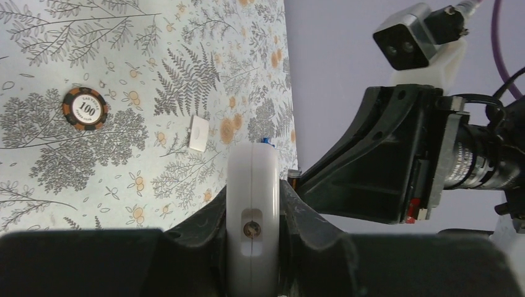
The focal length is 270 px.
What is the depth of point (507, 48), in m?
0.579
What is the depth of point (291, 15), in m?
0.735
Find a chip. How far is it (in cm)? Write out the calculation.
Position in the image: (84, 107)
Endpoints: (85, 87), (85, 130)
Size in pixels = 130 - 87 = 43 px
Actual size ~ 3.9 cm
Distance from the camera = focal length * actual size / size in pixels = 270 * 3.9 / 43 = 24.5 cm
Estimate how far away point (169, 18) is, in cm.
33.7
